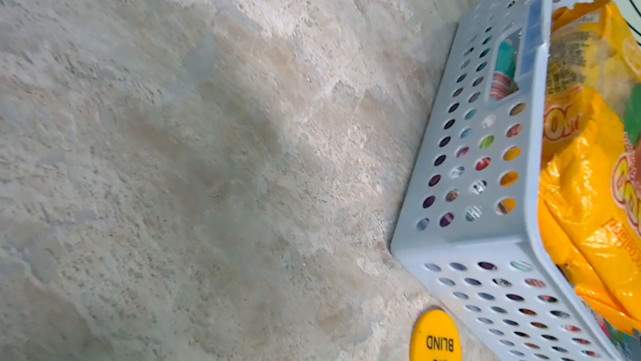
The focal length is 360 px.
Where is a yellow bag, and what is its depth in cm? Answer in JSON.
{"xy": [616, 243], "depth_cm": 19.0}
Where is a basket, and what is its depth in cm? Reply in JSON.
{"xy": [468, 246], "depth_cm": 16.3}
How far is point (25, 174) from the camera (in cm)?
10.8
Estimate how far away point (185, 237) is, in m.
0.14
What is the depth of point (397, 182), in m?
0.23
